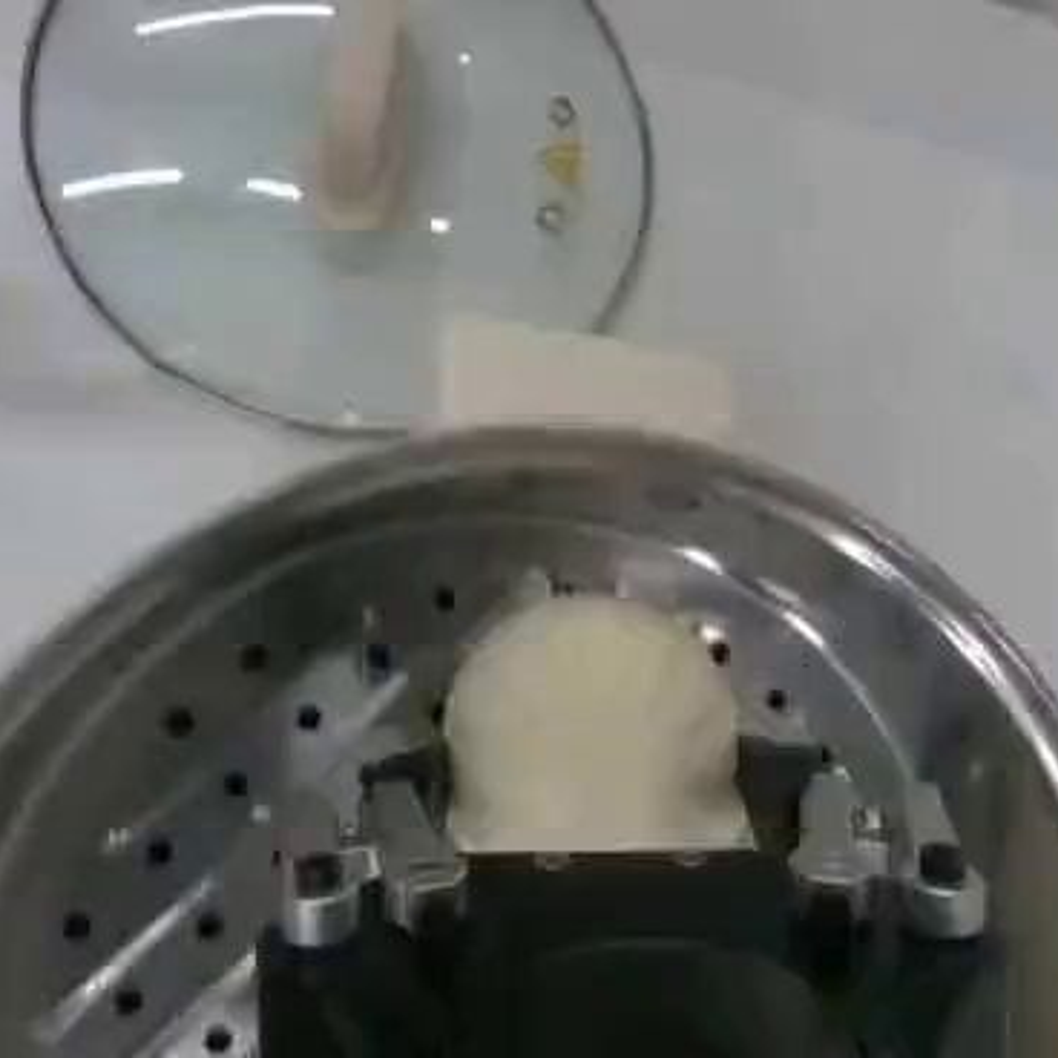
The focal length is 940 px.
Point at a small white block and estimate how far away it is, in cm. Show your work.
Pixel: (576, 375)
Edge pixels: (434, 376), (727, 385)
Size in the image = √((727 - 434)² + (385 - 376)²) = 293 px
Physical size ≈ 7.4 cm
Distance = focal length × physical size / size in the image = 940 × 7.4 / 293 = 23.7 cm
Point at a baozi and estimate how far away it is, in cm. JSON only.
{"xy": [590, 720], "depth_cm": 19.4}
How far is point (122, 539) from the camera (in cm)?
39.0
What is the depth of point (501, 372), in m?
0.226
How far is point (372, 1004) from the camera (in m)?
0.111
